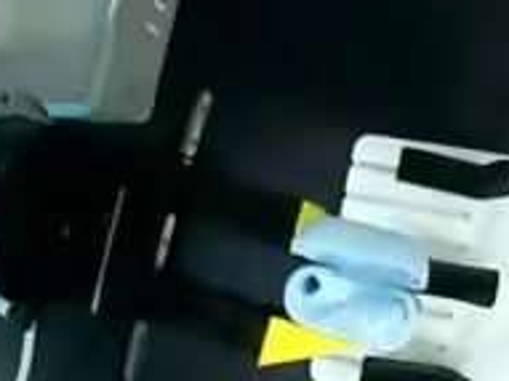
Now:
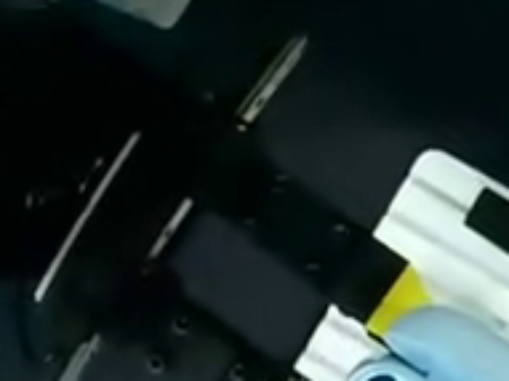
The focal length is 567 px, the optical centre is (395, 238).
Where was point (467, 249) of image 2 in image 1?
[413, 199]
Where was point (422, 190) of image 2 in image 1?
[364, 169]
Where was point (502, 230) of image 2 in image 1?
[430, 174]
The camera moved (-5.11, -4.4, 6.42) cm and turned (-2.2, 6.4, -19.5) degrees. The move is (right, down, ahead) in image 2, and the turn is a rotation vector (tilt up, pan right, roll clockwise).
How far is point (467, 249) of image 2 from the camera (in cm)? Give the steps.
Match in image 1: (413, 199)
Lens distortion: small
With the camera's turn undone = (413, 199) rotated by (2.2, -6.4, 19.5) degrees = (366, 175)
Parallax in x = 366 - 467 = -101 px
Pixels from centre = 366 - 395 = -29 px
Depth = (focal length * move right - pixels from centre * move ahead) / parallax = (567 * (-5.11) - (-29) * 6.42) / (-101) = (-2897.37 - (-186.18)) / (-101) = -2711.19 / (-101) = 26.8 cm
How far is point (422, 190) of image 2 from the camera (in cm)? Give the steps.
Match in image 1: (364, 169)
Lens distortion: small
With the camera's turn undone = (364, 169) rotated by (2.2, -6.4, 19.5) degrees = (330, 129)
Parallax in x = 330 - 422 = -92 px
Pixels from centre = 330 - 395 = -65 px
Depth = (focal length * move right - pixels from centre * move ahead) / parallax = (567 * (-5.11) - (-65) * 6.42) / (-92) = (-2897.37 - (-417.3)) / (-92) = -2480.07 / (-92) = 27.0 cm
